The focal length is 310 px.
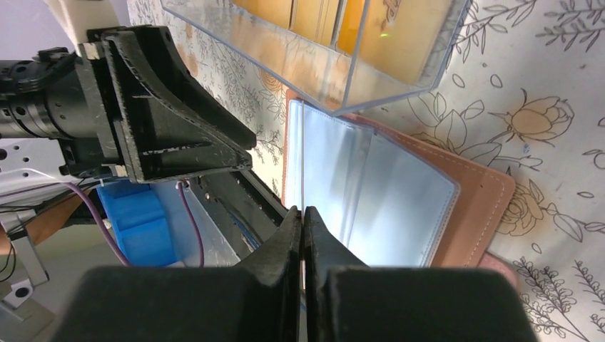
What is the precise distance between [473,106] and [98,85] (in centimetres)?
21.5

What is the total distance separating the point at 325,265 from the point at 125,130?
0.188 m

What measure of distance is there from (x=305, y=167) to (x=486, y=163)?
0.122 metres

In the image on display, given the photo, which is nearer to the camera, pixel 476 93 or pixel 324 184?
pixel 476 93

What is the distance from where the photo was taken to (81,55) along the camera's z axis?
0.185 metres

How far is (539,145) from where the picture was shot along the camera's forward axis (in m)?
0.119

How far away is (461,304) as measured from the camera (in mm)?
31

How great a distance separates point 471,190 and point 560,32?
6.7 cm

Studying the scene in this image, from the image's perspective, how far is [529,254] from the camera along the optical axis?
0.132m

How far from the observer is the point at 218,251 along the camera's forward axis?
484 millimetres

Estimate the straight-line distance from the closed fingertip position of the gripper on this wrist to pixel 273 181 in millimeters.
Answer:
145

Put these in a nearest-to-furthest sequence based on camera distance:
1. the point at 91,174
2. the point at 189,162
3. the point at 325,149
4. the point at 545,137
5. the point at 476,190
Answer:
the point at 545,137, the point at 476,190, the point at 325,149, the point at 189,162, the point at 91,174

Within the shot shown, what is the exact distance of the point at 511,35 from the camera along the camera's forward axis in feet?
0.382

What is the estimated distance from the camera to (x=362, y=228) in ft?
0.626

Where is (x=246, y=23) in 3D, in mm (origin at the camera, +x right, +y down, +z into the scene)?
(-49, -126, 256)

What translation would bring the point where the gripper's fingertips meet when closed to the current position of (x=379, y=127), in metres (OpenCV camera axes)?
(0.042, -0.045, 0.024)

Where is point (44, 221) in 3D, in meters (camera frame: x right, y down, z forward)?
(-0.674, 0.123, 0.788)

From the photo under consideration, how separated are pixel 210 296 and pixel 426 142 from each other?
0.146 meters

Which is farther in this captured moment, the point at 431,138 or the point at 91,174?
the point at 91,174

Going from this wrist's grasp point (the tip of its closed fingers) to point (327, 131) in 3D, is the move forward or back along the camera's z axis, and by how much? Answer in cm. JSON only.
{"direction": "forward", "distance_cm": 4.9}

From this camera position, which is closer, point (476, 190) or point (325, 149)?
point (476, 190)

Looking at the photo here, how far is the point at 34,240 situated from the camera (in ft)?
2.520

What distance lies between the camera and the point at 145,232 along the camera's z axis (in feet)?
2.391

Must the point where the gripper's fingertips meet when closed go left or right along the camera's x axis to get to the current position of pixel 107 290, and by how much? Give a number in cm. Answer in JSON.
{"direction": "left", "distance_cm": 2.0}

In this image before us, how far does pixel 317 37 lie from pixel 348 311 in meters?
0.190

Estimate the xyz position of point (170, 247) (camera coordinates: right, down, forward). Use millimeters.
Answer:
(-344, 186, 781)

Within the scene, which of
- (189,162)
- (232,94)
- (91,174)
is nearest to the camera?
(189,162)
